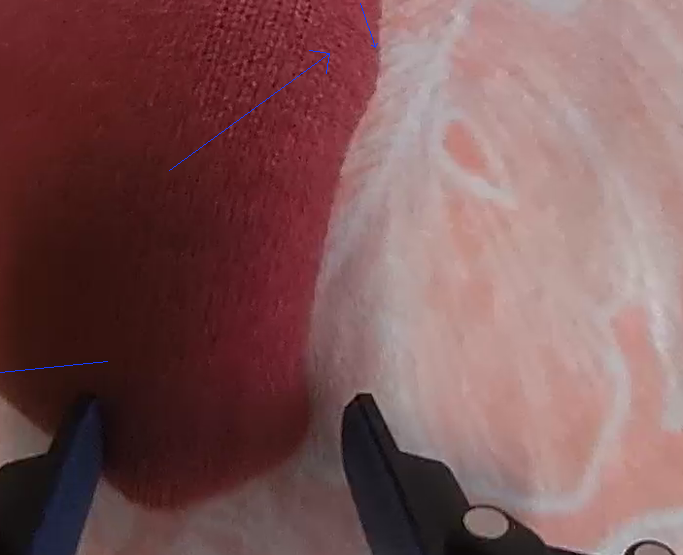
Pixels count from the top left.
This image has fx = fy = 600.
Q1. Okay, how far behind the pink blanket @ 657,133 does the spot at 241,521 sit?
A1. about 0.029 meters

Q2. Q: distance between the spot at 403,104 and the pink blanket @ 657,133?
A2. about 0.064 meters

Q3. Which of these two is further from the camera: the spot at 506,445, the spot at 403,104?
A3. the spot at 403,104

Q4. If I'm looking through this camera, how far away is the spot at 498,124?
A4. about 0.135 meters

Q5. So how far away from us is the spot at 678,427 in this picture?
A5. about 0.109 meters

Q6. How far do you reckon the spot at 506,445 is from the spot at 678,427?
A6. about 0.039 meters

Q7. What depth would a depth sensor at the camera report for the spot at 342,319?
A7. about 0.145 meters

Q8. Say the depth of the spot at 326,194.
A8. about 0.143 meters

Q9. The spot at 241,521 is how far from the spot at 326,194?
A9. about 0.088 meters

